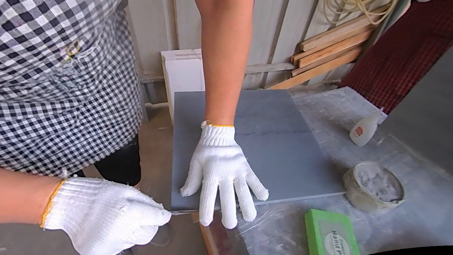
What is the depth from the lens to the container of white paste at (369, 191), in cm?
36.4
